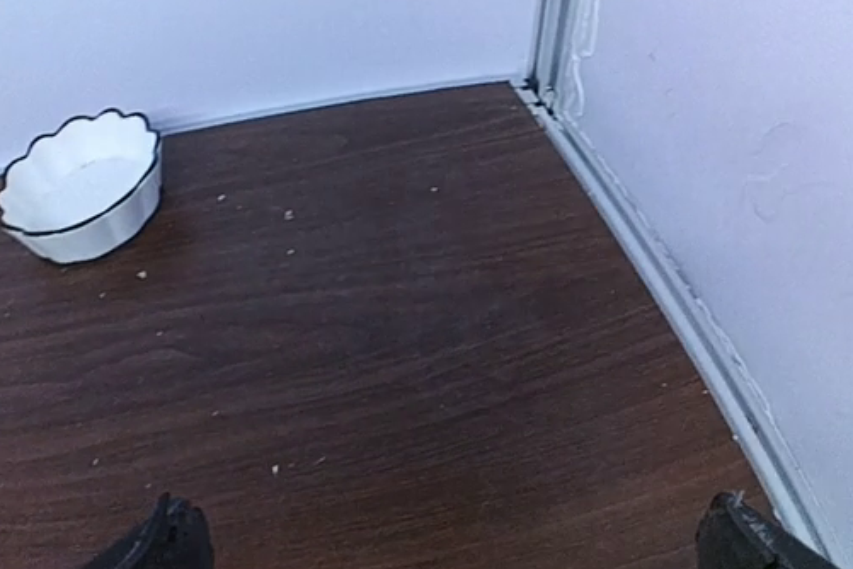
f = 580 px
range to the white scalloped bowl near (x=80, y=195) from gripper tips ... 43 cm
